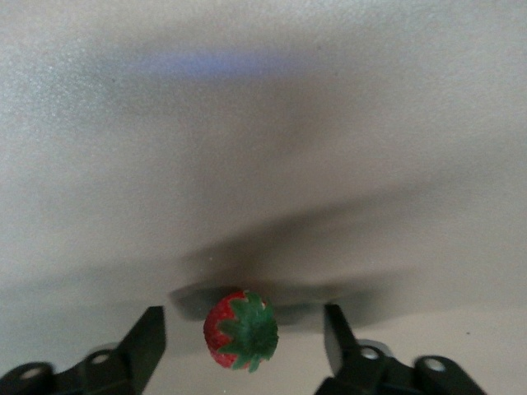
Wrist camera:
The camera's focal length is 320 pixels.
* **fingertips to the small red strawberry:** 1.3 inches
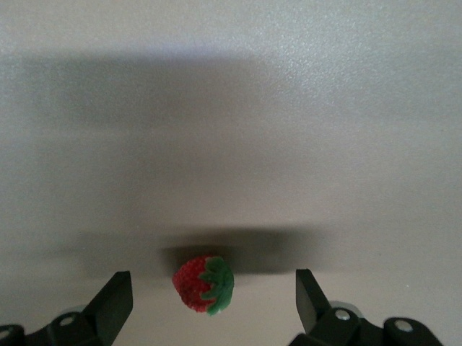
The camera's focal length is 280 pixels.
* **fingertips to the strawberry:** 0.7 inches
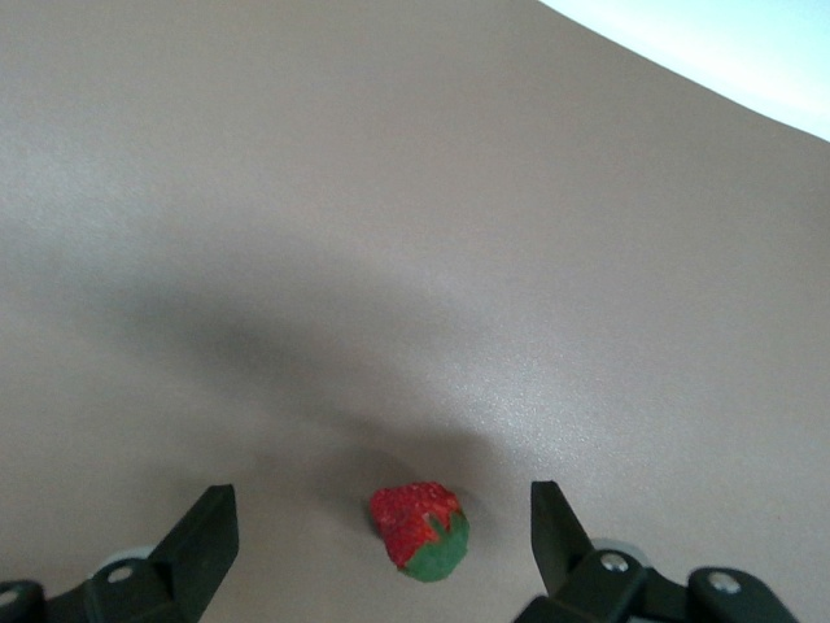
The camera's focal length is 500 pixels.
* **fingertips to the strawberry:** 0.6 inches
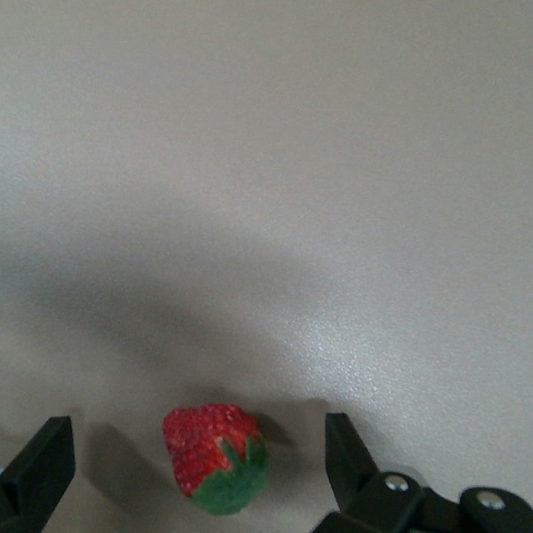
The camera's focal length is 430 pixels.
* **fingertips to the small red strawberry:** 1.4 inches
